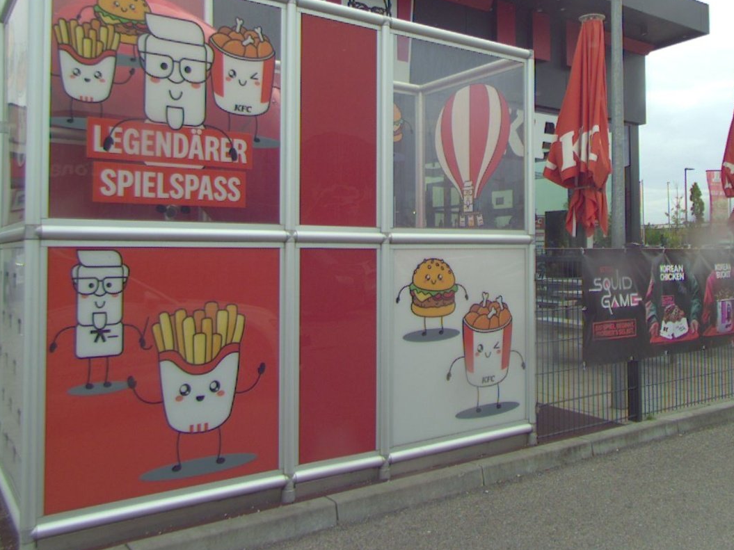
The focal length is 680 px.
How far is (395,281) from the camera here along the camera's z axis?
4.00 meters

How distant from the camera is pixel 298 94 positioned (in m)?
3.60

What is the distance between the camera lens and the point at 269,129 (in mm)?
3711

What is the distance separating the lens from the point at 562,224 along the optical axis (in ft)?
29.7

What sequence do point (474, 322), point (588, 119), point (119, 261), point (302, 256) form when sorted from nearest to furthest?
1. point (119, 261)
2. point (302, 256)
3. point (474, 322)
4. point (588, 119)

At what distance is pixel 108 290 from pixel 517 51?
2.95 meters

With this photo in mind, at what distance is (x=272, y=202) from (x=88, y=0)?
123 cm

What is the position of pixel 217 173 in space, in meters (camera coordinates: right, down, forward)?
(-0.74, -0.49, 3.40)

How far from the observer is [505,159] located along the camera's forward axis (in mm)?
4486

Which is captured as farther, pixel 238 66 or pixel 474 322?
pixel 474 322

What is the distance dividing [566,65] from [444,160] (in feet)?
15.2

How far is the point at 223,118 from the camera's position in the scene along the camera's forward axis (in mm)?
3568

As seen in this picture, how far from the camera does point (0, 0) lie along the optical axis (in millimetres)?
3598

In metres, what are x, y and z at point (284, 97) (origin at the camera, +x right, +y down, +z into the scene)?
(-0.43, -0.89, 3.53)

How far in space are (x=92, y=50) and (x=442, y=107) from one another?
2.81 meters

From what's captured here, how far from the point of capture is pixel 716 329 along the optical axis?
5.83 m

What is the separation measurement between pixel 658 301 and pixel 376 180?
2735 mm

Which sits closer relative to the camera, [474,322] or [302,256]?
[302,256]

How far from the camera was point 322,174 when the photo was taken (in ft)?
12.2

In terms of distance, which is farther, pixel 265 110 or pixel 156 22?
pixel 265 110

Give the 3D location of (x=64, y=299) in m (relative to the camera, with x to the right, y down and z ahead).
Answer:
(-1.30, 0.10, 3.00)

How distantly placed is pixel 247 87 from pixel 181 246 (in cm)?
85

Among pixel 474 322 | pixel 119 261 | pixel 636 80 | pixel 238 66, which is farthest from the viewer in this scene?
pixel 636 80
